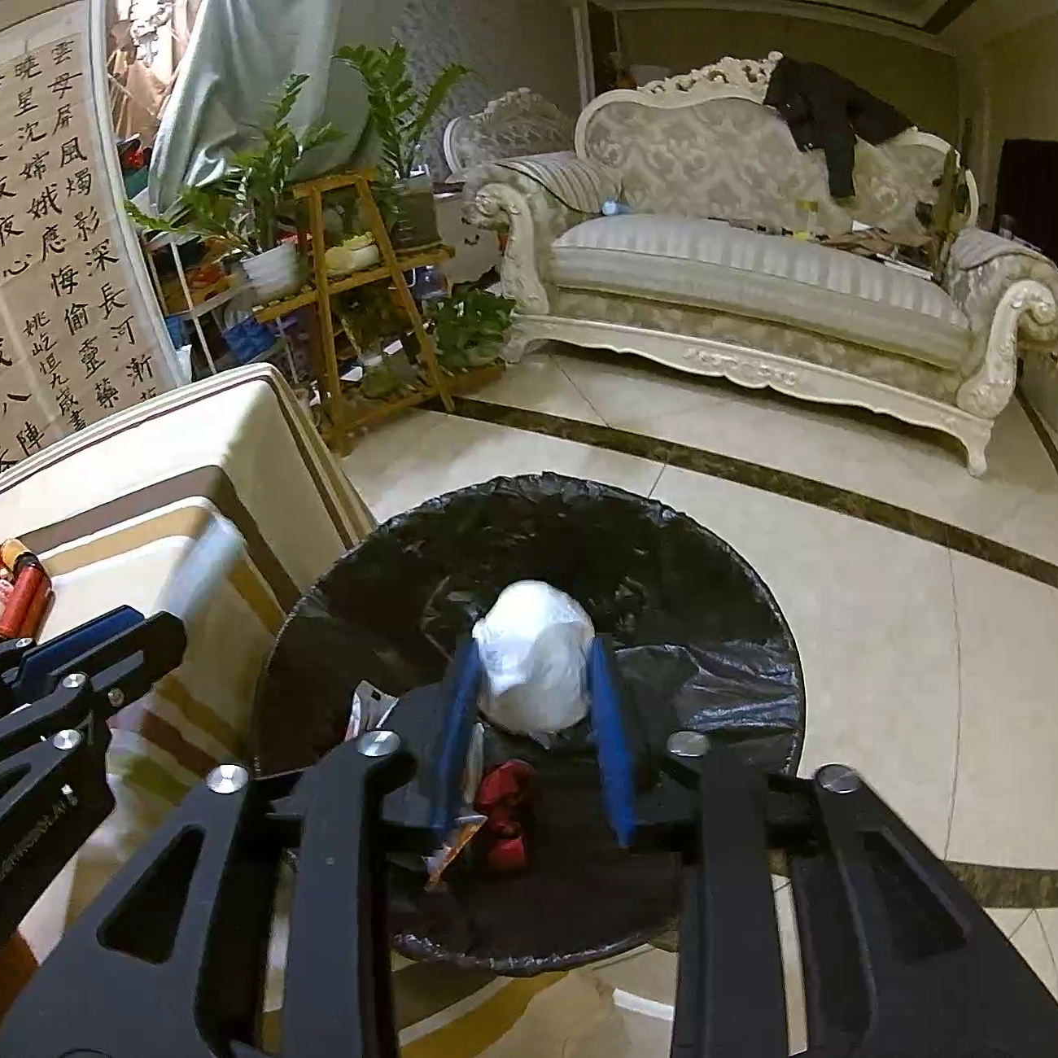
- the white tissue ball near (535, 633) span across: 0.025 m
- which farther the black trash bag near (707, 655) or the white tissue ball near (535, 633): the black trash bag
